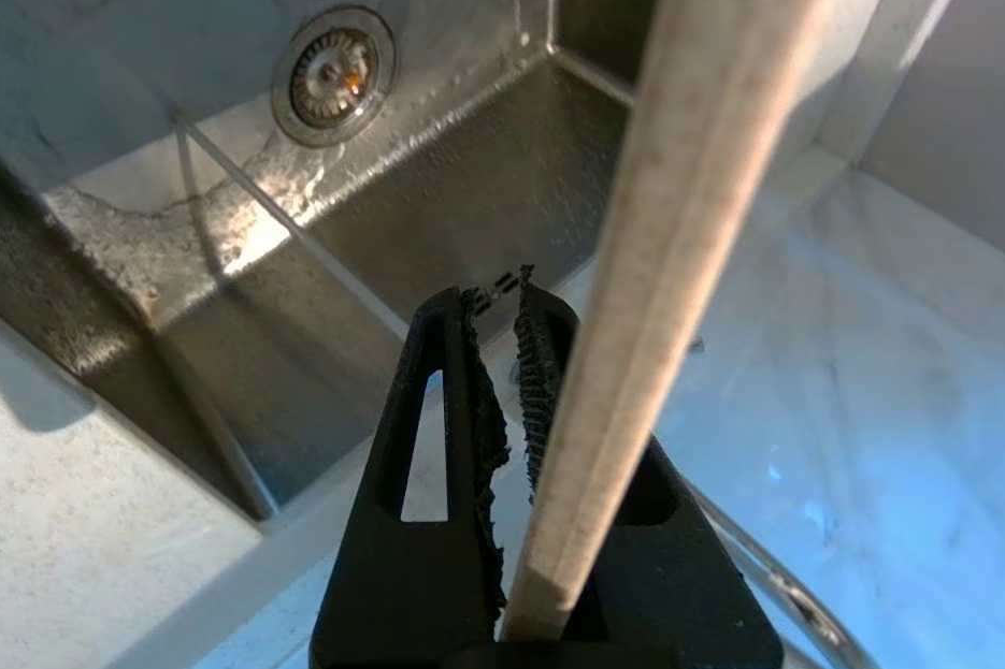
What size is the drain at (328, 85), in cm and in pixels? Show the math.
Real size ≈ 11.3 cm
Edges: (296, 140), (372, 13)
Size in pixels = √((372 − 296)² + (140 − 13)²) = 148 px
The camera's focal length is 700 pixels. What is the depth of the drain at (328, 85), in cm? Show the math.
Distance from the camera = focal length × real size / size in pixels = 700 × 11.3 / 148 = 53.4 cm
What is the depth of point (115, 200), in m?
0.483
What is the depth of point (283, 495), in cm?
50.1
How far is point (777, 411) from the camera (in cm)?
59.1
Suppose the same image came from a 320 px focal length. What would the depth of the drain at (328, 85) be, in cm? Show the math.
Distance from the camera = focal length × real size / size in pixels = 320 × 11.3 / 148 = 24.4 cm
